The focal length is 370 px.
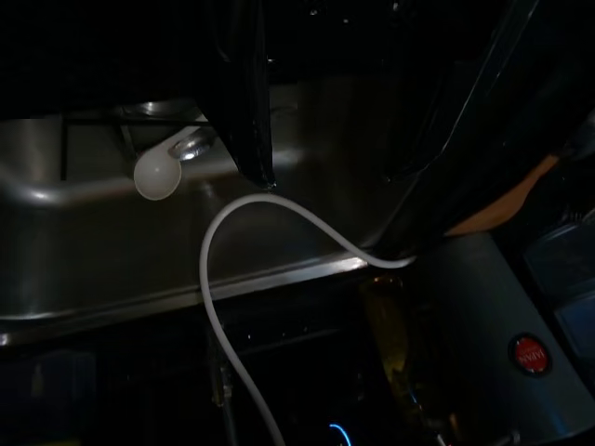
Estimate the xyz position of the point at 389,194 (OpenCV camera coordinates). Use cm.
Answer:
(10.9, -4.4, 44.7)

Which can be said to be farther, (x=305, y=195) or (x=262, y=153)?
(x=305, y=195)

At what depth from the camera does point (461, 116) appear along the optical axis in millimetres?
74

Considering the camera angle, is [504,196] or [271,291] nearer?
[504,196]

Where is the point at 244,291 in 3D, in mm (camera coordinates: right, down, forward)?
(-80, 87, 524)

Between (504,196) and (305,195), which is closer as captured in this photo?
(504,196)

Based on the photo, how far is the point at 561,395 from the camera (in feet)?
1.314

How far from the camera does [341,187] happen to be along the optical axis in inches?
20.83

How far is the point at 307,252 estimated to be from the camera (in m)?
0.536

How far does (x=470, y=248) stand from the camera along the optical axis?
46.9 cm

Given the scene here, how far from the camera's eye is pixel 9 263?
44.4cm

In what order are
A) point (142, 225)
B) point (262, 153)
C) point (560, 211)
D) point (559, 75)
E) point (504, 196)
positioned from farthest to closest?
point (142, 225) > point (560, 211) > point (504, 196) > point (559, 75) > point (262, 153)

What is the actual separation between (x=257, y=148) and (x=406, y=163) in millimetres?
36

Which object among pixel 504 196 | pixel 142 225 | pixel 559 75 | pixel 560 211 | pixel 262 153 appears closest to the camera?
pixel 262 153

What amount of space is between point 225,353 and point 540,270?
1.646 ft

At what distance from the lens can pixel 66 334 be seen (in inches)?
19.18

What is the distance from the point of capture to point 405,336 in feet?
1.868

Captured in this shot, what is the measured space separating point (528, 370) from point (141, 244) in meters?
0.515

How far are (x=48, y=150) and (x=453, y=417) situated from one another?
649 millimetres

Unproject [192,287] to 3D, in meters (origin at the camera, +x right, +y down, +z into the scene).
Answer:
(-0.149, 0.079, 0.508)

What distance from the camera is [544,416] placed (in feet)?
1.286

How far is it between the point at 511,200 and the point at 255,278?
33.4 cm

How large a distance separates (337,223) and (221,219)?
0.167m
